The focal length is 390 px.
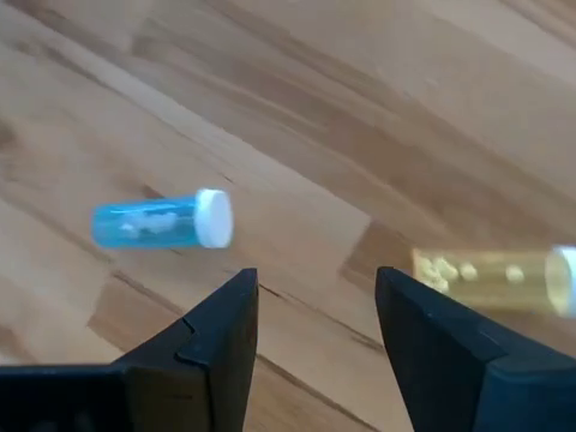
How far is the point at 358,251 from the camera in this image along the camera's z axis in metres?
0.181

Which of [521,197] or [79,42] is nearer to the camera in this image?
[521,197]

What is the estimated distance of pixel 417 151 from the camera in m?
0.172

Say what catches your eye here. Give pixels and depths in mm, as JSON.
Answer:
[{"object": "yellow bottle", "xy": [504, 279], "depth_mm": 171}]

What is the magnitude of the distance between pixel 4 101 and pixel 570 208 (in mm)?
281

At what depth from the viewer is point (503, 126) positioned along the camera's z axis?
0.540 ft

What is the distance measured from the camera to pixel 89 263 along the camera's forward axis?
0.676 feet

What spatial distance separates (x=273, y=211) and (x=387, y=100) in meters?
0.072

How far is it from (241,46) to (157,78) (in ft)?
0.146

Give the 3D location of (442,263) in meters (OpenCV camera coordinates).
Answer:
(0.069, 0.021, 0.174)

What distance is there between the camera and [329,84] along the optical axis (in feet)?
0.575

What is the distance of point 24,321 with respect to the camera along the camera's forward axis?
21.7cm

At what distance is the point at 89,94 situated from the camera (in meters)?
0.196

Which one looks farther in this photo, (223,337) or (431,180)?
(431,180)

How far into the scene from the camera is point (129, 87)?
19.2 centimetres

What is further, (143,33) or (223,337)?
(143,33)

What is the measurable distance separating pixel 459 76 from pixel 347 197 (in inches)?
2.75

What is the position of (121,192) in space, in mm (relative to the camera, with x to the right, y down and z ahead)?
(-85, -12, 199)
